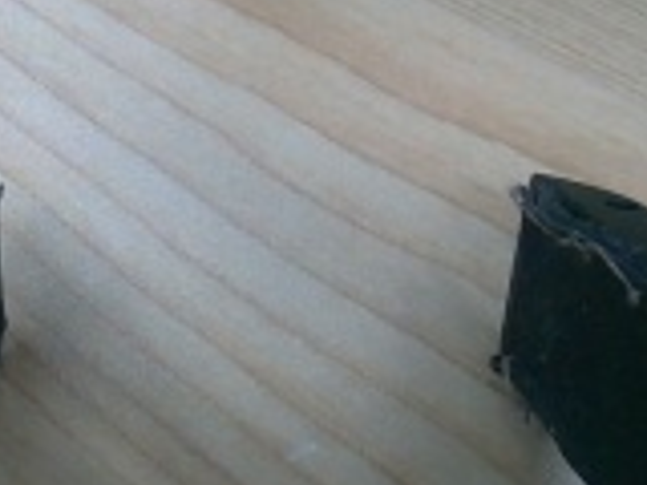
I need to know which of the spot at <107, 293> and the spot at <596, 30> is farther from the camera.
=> The spot at <596, 30>.
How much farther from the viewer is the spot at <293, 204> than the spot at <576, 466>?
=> 3.5 cm.
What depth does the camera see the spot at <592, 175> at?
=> 12.6 cm.
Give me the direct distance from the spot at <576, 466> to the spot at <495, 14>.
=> 7.7 cm.
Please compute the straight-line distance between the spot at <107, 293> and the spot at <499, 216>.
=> 5.2 cm.
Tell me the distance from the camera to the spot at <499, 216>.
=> 12.1 cm.
